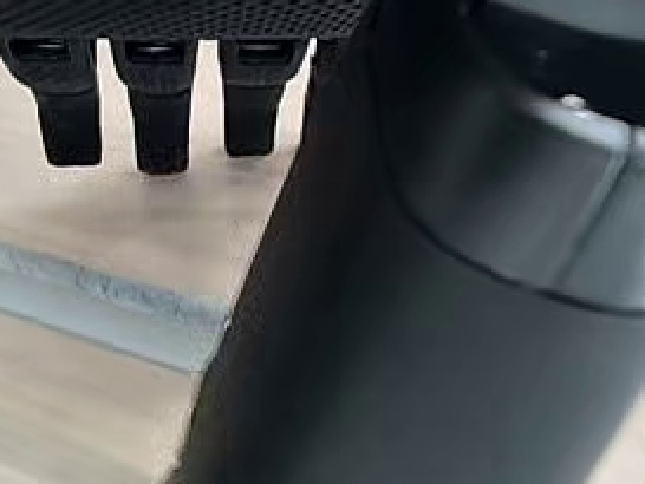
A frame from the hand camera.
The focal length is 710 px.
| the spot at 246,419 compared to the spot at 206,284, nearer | the spot at 246,419 |
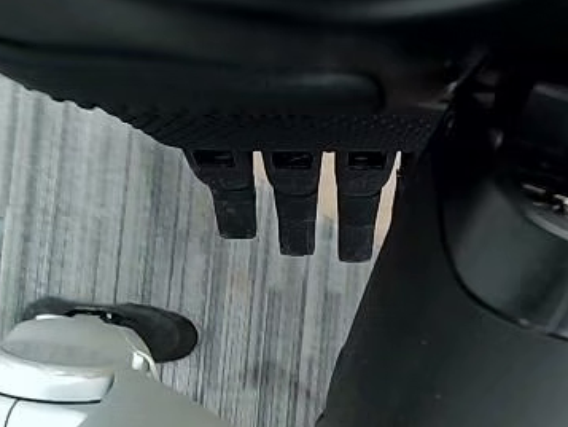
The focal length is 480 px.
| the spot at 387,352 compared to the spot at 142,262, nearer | the spot at 387,352 |
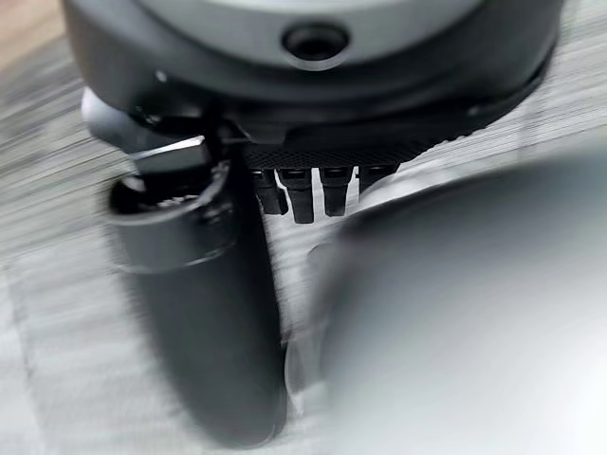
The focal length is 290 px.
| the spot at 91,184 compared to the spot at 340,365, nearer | the spot at 340,365 |
